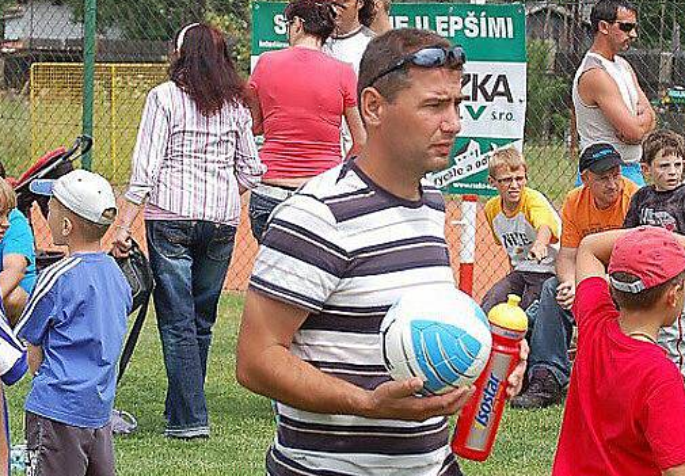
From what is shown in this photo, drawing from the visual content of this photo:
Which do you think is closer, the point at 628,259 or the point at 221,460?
the point at 628,259

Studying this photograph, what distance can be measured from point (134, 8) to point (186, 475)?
19.9 m

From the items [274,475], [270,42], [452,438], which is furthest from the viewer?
[270,42]

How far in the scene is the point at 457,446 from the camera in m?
4.75

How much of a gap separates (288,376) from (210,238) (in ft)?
18.0

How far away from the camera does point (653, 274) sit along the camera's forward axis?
4.61 meters

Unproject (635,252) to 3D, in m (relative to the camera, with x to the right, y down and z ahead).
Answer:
(0.80, 0.04, 4.65)

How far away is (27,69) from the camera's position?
26.8m

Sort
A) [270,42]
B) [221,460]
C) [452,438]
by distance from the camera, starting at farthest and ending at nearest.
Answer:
[270,42] > [221,460] > [452,438]

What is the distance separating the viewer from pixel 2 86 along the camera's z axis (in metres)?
24.4

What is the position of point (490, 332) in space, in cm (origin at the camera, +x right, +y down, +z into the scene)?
(36, 23, 412)

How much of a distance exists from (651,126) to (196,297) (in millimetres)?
2782

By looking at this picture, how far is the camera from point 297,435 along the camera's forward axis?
4.04m

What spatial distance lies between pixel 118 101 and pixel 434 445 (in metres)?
20.3

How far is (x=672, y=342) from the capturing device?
895 centimetres

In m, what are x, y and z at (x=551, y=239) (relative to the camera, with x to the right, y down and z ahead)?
(1.33, 0.01, 10.81)

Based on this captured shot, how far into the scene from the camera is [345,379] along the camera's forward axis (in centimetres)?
399

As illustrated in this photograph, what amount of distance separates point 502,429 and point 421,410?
598 centimetres

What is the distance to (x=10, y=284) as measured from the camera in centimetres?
811

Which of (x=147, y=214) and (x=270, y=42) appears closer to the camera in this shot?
(x=147, y=214)

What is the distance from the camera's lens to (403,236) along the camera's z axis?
13.2 feet

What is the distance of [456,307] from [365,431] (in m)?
0.37

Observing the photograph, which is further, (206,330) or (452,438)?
(206,330)
